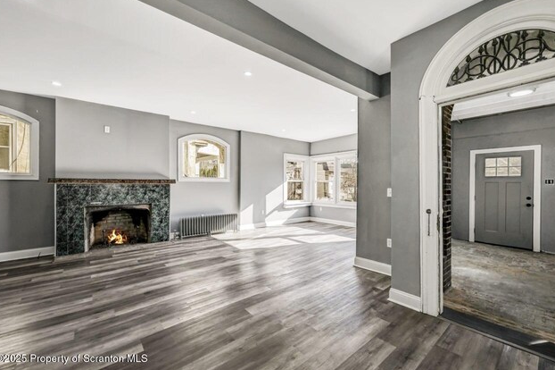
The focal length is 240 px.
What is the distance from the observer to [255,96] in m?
4.17

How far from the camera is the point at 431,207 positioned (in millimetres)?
2350

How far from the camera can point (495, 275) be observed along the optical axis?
11.0 ft

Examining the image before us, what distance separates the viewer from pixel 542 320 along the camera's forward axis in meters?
2.24

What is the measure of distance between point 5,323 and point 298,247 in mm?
3983

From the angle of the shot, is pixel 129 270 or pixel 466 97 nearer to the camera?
pixel 466 97

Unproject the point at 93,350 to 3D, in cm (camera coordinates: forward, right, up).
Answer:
(189, -143, -128)

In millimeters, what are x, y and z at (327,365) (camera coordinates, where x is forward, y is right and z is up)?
(1720, 357, -1273)

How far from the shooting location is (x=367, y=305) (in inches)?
101

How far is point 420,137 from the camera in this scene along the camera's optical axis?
241cm

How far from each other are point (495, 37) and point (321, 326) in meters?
2.87

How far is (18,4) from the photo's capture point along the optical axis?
212 centimetres

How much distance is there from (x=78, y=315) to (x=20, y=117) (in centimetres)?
394

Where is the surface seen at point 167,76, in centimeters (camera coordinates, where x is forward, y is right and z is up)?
(351, -158, 156)

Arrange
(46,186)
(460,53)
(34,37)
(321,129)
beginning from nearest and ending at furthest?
(460,53) → (34,37) → (46,186) → (321,129)

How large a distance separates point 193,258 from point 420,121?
3870 millimetres

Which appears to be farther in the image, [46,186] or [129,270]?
[46,186]

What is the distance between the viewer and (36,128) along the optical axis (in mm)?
4352

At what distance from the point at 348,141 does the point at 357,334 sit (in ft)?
20.2

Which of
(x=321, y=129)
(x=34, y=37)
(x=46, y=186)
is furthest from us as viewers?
(x=321, y=129)

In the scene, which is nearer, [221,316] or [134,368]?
[134,368]

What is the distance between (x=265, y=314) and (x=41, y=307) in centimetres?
233

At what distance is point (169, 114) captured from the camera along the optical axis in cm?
544
